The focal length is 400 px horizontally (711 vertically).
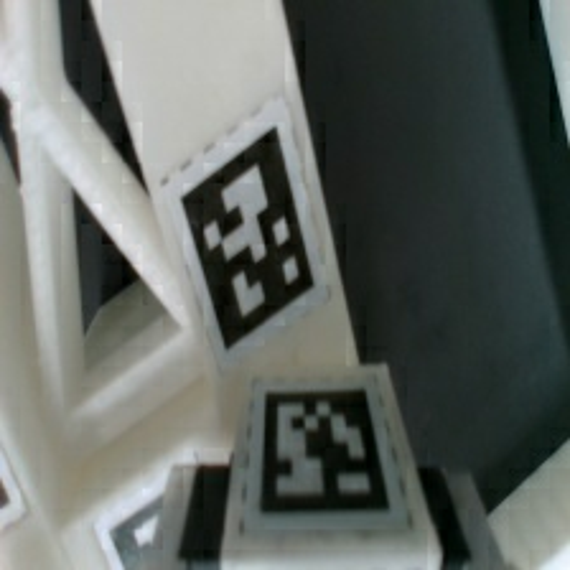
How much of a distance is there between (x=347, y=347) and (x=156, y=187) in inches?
1.68

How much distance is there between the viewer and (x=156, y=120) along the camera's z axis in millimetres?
75

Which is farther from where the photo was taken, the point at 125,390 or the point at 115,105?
the point at 115,105

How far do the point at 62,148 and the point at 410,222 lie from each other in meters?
0.147

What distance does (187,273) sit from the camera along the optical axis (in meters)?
0.081

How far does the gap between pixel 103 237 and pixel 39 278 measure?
96mm

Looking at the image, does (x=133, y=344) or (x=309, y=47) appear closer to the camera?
(x=133, y=344)

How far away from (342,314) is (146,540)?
0.054 m

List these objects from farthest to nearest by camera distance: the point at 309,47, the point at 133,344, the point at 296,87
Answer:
the point at 309,47, the point at 133,344, the point at 296,87

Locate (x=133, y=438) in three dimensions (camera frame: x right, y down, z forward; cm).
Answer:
(-3.6, 2.1, 9.4)

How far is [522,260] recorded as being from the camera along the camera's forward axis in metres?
0.195

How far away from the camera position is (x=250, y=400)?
75mm

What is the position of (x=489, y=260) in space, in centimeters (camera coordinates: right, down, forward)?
(9.7, -0.5, 19.4)

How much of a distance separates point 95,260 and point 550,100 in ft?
0.683

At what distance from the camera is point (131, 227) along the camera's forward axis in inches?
3.44

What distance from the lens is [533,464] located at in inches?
8.63

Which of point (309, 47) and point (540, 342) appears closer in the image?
point (309, 47)

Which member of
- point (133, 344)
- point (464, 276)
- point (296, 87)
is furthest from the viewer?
point (464, 276)

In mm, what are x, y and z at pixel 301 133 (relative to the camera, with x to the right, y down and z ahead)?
(2, -16, 77)

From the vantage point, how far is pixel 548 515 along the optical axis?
0.669 feet

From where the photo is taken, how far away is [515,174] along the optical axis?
0.612ft

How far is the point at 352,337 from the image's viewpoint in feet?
0.280

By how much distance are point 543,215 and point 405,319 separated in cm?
7.0
